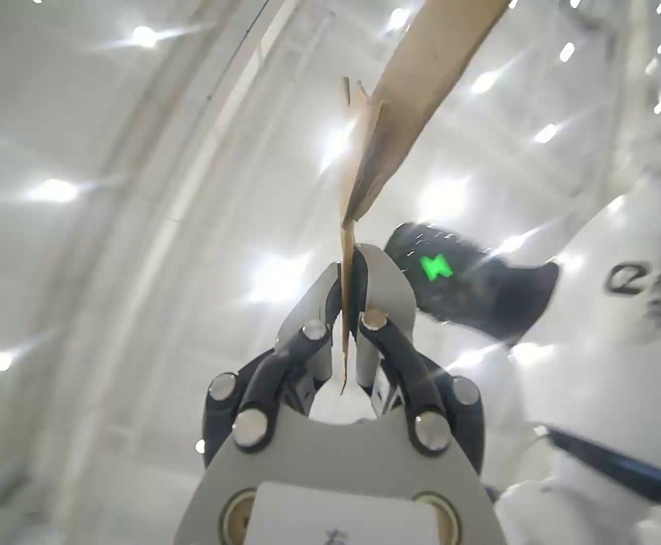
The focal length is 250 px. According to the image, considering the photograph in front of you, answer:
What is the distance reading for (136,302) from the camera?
358.3 cm

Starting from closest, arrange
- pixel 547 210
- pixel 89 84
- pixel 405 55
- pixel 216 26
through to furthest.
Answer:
pixel 405 55
pixel 89 84
pixel 216 26
pixel 547 210

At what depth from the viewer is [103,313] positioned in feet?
11.446

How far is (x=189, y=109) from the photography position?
3346 mm

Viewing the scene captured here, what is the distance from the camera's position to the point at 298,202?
12.801ft

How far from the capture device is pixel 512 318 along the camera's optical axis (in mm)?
350

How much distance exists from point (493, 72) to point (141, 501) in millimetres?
8406

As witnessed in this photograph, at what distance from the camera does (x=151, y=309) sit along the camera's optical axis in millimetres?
3912

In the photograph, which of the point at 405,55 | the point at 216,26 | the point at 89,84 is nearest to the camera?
the point at 405,55

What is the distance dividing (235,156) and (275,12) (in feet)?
6.734

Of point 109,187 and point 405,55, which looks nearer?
point 405,55

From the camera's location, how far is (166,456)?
3727 millimetres

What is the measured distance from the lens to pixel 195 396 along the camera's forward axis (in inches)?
163.71

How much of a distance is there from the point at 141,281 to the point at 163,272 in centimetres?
34.8

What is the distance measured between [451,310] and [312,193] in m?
3.736

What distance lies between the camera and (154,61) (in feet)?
10.073

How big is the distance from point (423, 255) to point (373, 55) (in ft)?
14.166

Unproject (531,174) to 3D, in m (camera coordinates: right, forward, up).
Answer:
(2.865, 3.691, 1.373)

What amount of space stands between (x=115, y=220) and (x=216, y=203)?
149.4 cm

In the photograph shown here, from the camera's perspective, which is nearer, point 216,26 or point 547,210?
point 216,26

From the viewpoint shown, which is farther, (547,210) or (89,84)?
(547,210)

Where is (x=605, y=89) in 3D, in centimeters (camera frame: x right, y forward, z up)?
(406.9, 349.7, 272.8)

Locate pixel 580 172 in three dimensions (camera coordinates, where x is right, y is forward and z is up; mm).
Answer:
(3652, 3669, 1430)
